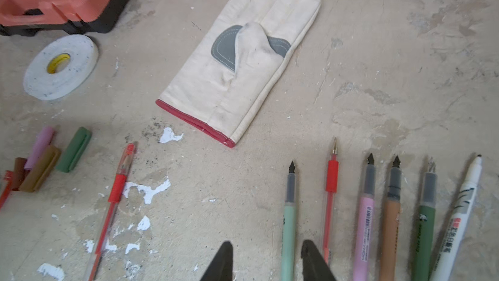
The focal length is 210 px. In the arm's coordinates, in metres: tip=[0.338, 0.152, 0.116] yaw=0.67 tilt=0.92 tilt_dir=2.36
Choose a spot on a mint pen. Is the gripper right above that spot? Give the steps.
Mint pen: at (289, 223)
Where the gripper would land: (281, 247)
Gap right in the picture ≈ 0.009 m
Gap up in the picture ≈ 0.019 m
Picture right, in the arm's axes = (cos(yaw), sin(yaw)) = (cos(0.67), sin(0.67)) = (0.784, 0.621)
Picture up, in the arm's axes = (-sin(yaw), cos(yaw)) = (-0.621, 0.784)
Move = gap right · picture right + gap up · picture up = 0.009 · (0.784, 0.621) + 0.019 · (-0.621, 0.784) = (-0.005, 0.020) m
Goal = tip + move = (0.338, 0.152) + (-0.005, 0.020) = (0.333, 0.172) m
Distance to move = √((-0.005)² + 0.020²) = 0.021 m
Lined up (within 0.02 m)? 0.021 ≥ 0.02, so no
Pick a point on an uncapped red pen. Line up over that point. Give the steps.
Uncapped red pen: at (330, 195)
Where the gripper would land: (281, 247)
Gap right in the picture ≈ 0.049 m
Gap up in the picture ≈ 0.041 m
Picture right, in the arm's axes = (cos(yaw), sin(yaw)) = (cos(0.67), sin(0.67)) = (0.784, 0.621)
Picture up, in the arm's axes = (-sin(yaw), cos(yaw)) = (-0.621, 0.784)
Move = gap right · picture right + gap up · picture up = 0.049 · (0.784, 0.621) + 0.041 · (-0.621, 0.784) = (0.013, 0.063) m
Goal = tip + move = (0.338, 0.152) + (0.013, 0.063) = (0.351, 0.215) m
Distance to move = √(0.013² + 0.063²) = 0.064 m
Already lined up (within 0.02 m)? 0.064 ≥ 0.02, so no
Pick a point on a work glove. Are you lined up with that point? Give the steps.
Work glove: at (239, 59)
Where the gripper would land: (281, 247)
Gap right in the picture ≈ -0.045 m
Gap up in the picture ≈ 0.204 m
Picture right, in the arm's axes = (cos(yaw), sin(yaw)) = (cos(0.67), sin(0.67)) = (0.784, 0.621)
Picture up, in the arm's axes = (-sin(yaw), cos(yaw)) = (-0.621, 0.784)
Move = gap right · picture right + gap up · picture up = -0.045 · (0.784, 0.621) + 0.204 · (-0.621, 0.784) = (-0.162, 0.132) m
Goal = tip + move = (0.338, 0.152) + (-0.162, 0.132) = (0.176, 0.284) m
Distance to move = √((-0.162)² + 0.132²) = 0.209 m
Lined up (within 0.02 m)? 0.209 ≥ 0.02, so no
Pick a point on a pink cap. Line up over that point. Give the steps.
Pink cap: at (40, 144)
Where the gripper would land: (281, 247)
Gap right in the picture ≈ -0.314 m
Gap up in the picture ≈ 0.115 m
Picture right, in the arm's axes = (cos(yaw), sin(yaw)) = (cos(0.67), sin(0.67)) = (0.784, 0.621)
Picture up, in the arm's axes = (-sin(yaw), cos(yaw)) = (-0.621, 0.784)
Move = gap right · picture right + gap up · picture up = -0.314 · (0.784, 0.621) + 0.115 · (-0.621, 0.784) = (-0.318, -0.105) m
Goal = tip + move = (0.338, 0.152) + (-0.318, -0.105) = (0.020, 0.047) m
Distance to move = √((-0.318)² + (-0.105)²) = 0.335 m
Already lined up (within 0.02 m)? 0.335 ≥ 0.02, so no
